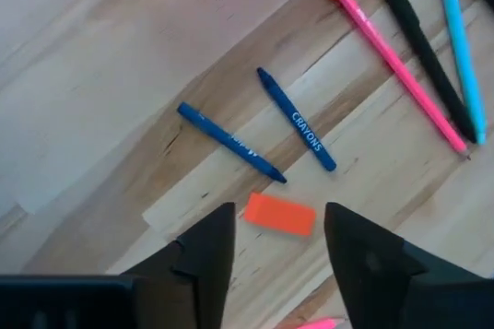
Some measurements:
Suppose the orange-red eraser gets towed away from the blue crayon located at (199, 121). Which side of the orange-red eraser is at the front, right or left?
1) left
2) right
2

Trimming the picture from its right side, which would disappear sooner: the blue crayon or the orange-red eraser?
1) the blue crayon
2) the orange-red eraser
2

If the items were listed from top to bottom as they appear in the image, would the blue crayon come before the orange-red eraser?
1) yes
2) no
1

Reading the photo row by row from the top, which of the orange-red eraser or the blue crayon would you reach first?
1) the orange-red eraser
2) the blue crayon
2

